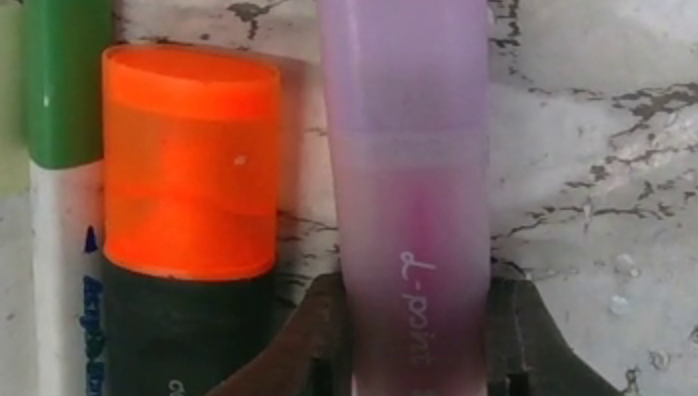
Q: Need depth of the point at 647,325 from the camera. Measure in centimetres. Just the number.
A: 14.9
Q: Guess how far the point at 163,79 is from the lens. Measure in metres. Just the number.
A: 0.127
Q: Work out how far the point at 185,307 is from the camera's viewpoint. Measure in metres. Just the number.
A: 0.140
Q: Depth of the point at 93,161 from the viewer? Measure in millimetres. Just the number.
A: 142
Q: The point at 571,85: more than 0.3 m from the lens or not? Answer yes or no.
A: no
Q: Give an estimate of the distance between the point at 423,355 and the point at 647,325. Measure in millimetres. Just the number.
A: 43
